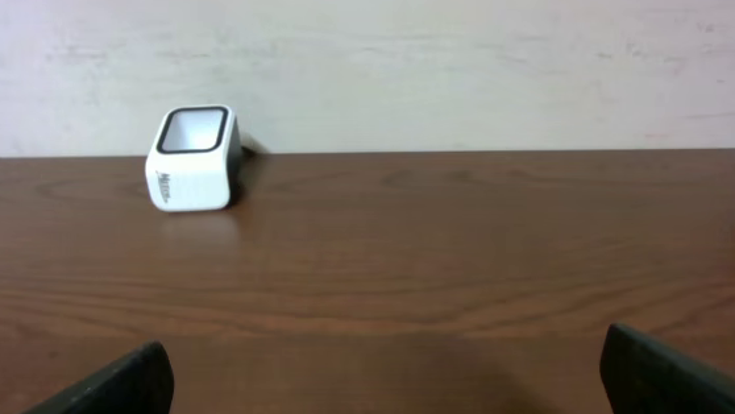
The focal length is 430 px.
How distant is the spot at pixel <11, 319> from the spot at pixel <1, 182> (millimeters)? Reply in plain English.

Estimated: 321 millimeters.

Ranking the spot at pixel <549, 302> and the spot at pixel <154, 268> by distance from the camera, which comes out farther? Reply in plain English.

It's the spot at pixel <154, 268>.

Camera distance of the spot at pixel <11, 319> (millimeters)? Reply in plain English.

I'd say 346 millimeters.

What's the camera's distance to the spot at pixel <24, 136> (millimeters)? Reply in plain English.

The spot at pixel <24, 136> sits about 631 millimeters away.

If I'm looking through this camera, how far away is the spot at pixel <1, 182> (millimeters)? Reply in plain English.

Around 569 millimeters.

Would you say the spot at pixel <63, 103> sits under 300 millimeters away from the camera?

Nope

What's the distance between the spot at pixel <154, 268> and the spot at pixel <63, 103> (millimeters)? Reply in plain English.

They're about 366 millimeters apart.

